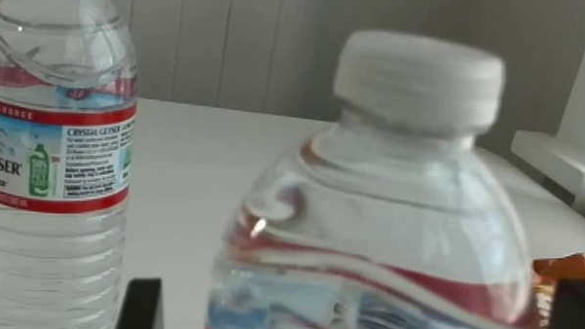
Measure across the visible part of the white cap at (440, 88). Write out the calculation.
True size ~ 2.8 cm
Endpoints: (338, 65), (500, 102)
Apparent size = sqrt((500 - 338)**2 + (102 - 65)**2) = 166 px
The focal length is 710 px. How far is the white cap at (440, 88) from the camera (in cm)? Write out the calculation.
Distance = focal length * true size / apparent size = 710 * 2.8 / 166 = 12.0 cm
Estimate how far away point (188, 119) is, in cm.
76.1
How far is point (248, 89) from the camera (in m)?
1.131
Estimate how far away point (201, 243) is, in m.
0.492
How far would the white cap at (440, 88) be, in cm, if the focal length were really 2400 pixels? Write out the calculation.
Distance = focal length * true size / apparent size = 2400 * 2.8 / 166 = 40.5 cm
